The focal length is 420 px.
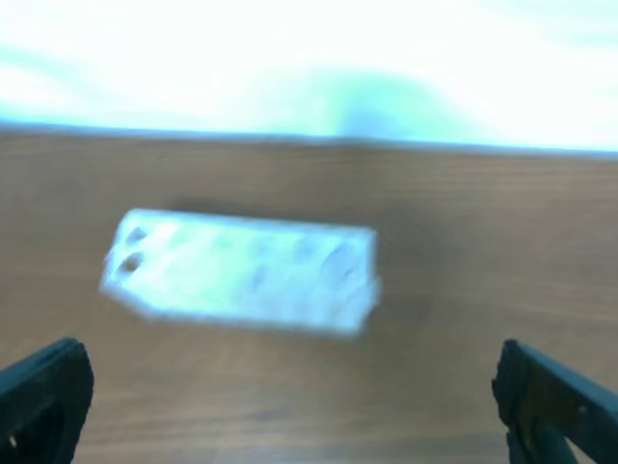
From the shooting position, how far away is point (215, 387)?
332 mm

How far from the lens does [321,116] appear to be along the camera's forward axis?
0.40 metres

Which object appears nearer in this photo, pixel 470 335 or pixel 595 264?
pixel 470 335

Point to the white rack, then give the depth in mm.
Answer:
[242, 273], 283 mm

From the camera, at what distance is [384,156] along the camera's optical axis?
42.3cm

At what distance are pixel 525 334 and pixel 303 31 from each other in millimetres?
297

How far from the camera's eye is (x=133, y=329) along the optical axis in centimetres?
35.4

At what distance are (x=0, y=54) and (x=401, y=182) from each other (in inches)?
15.07

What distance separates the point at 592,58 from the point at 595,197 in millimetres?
138

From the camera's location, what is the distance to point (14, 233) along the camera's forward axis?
396 mm

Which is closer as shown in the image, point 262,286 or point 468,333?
point 262,286

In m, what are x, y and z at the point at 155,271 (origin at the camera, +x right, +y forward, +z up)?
(-0.106, 0.285, -0.027)

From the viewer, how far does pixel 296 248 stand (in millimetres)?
286

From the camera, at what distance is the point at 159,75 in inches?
14.63

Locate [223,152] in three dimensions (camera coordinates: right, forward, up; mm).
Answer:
(-88, 430, 81)

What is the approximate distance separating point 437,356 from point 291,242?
0.16 metres

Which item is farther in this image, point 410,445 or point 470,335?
point 470,335

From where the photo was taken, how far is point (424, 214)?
1.295 feet
